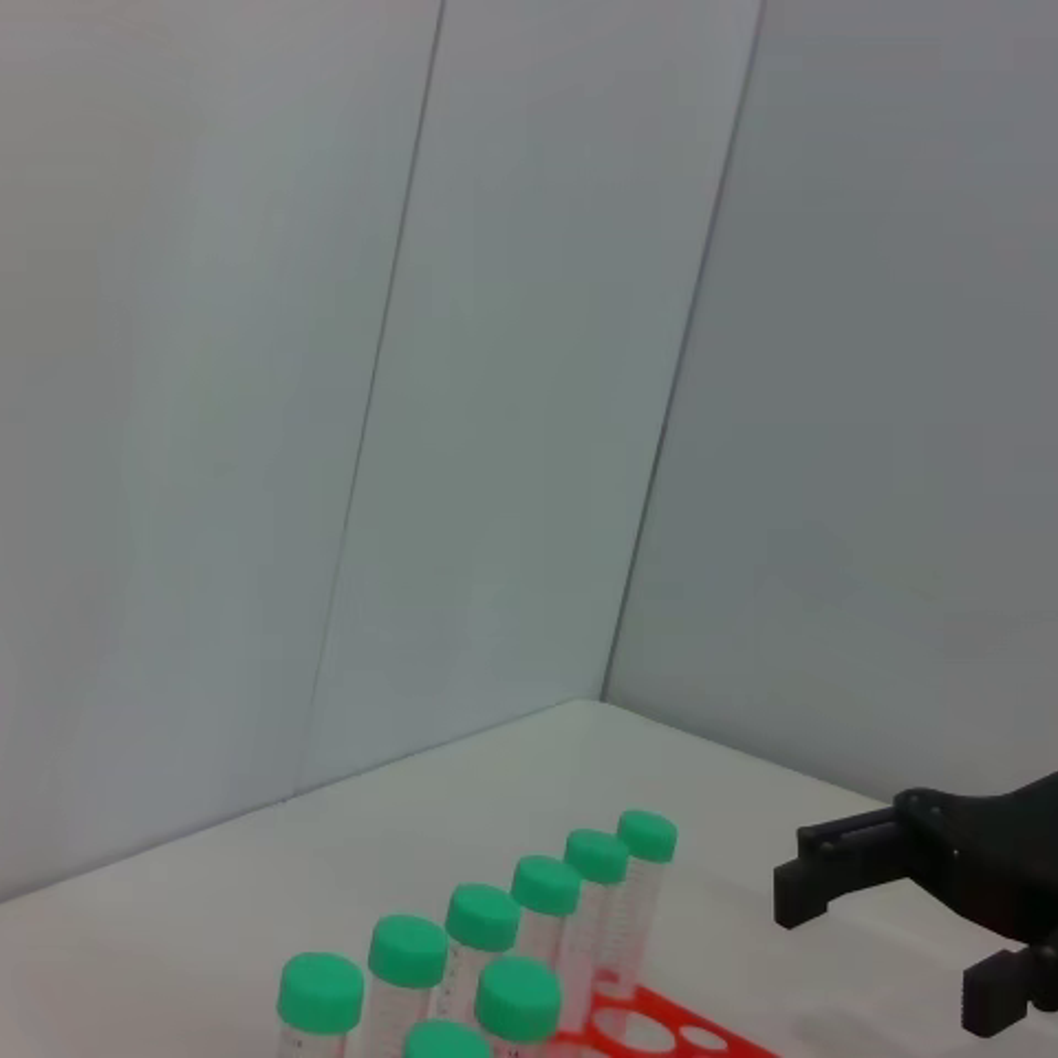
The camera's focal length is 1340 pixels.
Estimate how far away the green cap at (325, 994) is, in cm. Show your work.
Real span ≈ 1.9 cm
Edge pixels: (281, 989), (360, 998)
Span in the image = sqrt((360 - 281)^2 + (998 - 989)^2) = 80 px
Distance from the camera = focal length * real span / span in the image = 1340 * 1.9 / 80 = 31.8 cm
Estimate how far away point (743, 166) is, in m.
0.976
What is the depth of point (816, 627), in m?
0.966
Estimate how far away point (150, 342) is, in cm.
55.6
